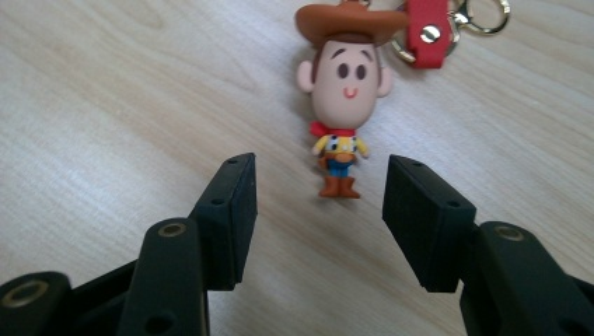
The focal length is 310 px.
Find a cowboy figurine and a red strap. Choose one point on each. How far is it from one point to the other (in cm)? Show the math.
Cowboy figurine: pixel (345, 80), depth ≈ 10.7 cm
Red strap: pixel (426, 18), depth ≈ 12.4 cm
Gap across the image ≈ 4.8 cm
Depth gap = 12.4 - 10.7 = 1.7 cm
Straight-line distance = √(gap across the image² + depth gap²) = √(4.8² + 1.7²) = 5.1 cm
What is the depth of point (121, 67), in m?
0.12
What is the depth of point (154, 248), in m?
0.06
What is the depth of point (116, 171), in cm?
11.9
